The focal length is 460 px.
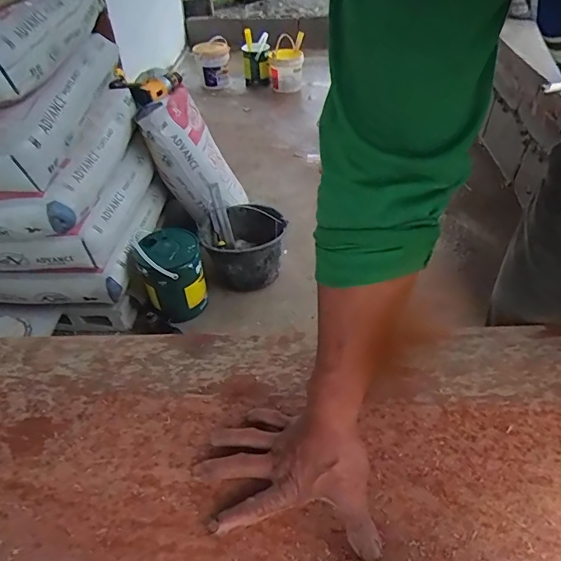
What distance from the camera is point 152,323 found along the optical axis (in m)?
1.266

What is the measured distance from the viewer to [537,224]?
515mm

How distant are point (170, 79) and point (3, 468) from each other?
116.7cm

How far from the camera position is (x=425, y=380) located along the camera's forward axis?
1.653 feet

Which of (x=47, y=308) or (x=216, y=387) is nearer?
(x=216, y=387)

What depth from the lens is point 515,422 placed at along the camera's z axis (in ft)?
1.497

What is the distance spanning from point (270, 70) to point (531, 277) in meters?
2.334

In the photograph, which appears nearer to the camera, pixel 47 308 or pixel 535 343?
pixel 535 343

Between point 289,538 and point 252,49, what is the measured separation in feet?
8.594

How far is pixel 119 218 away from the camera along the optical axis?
3.981ft

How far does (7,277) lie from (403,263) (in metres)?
1.125

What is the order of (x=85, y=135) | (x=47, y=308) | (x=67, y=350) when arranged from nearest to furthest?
(x=67, y=350) → (x=85, y=135) → (x=47, y=308)

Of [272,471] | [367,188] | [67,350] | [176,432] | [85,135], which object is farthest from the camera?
[85,135]

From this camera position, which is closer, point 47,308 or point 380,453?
point 380,453

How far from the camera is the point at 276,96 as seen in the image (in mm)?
2480

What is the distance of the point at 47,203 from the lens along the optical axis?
96.2 cm

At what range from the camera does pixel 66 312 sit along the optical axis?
123.7 centimetres

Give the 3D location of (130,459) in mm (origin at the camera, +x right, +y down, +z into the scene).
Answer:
(-153, 182, 463)

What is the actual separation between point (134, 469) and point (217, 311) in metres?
0.931

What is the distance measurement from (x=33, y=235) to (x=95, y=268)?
6.78 inches

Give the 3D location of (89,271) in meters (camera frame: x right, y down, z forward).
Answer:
(-0.483, -0.024, 1.151)

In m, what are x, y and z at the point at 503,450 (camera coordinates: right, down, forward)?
(0.214, 0.163, 0.436)

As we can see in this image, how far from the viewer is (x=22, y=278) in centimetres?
114.7
